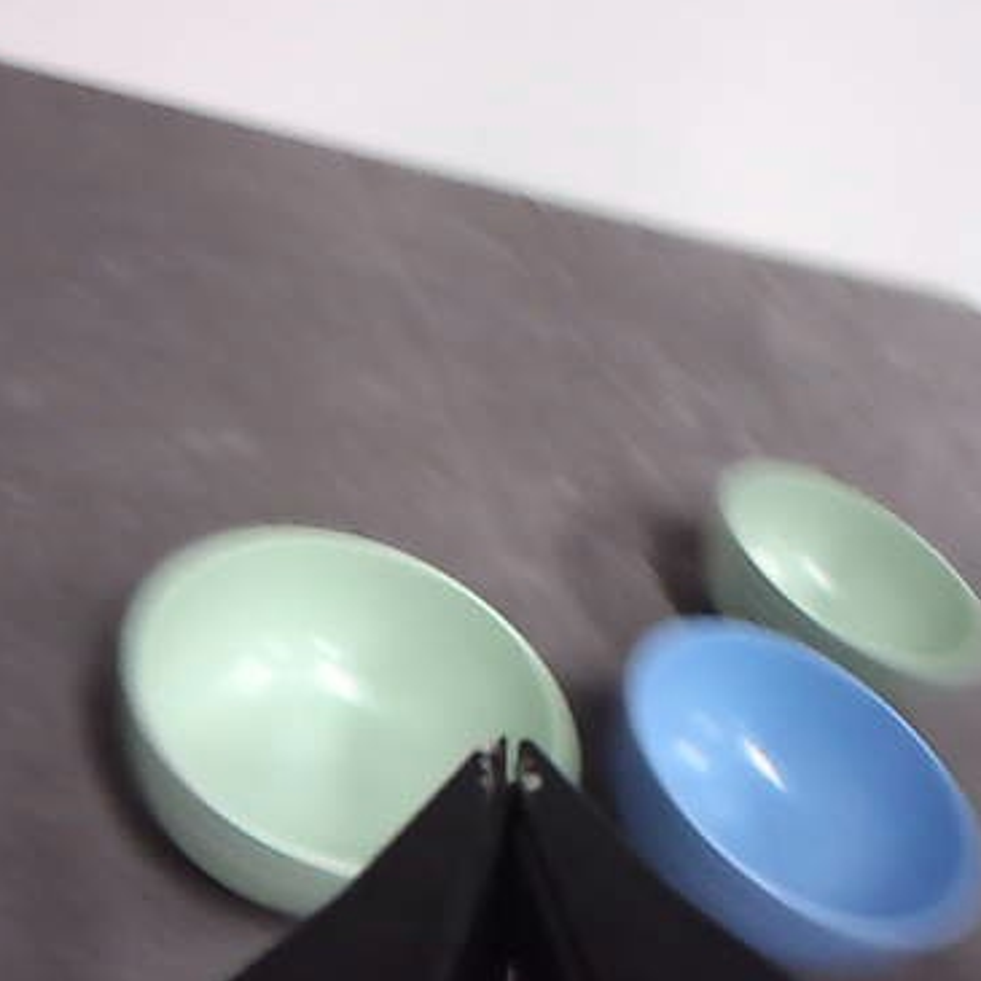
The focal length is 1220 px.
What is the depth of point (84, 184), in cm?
64.9
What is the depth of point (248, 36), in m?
0.771
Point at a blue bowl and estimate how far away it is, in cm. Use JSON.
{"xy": [802, 791], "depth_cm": 48.5}
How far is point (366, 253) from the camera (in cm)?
73.4
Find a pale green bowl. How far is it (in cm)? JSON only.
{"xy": [329, 702], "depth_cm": 42.1}
